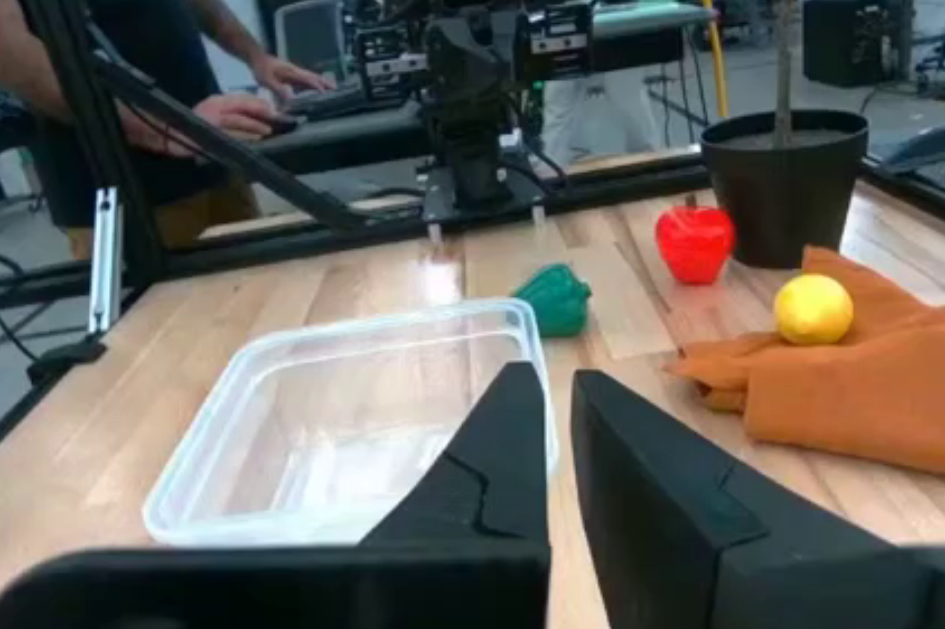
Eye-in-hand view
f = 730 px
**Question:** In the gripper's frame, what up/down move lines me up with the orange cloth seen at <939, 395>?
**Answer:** The gripper should go 11 cm down.

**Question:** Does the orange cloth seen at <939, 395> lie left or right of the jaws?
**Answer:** Right.

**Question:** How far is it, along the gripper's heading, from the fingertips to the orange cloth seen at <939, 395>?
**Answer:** It's 19 cm.

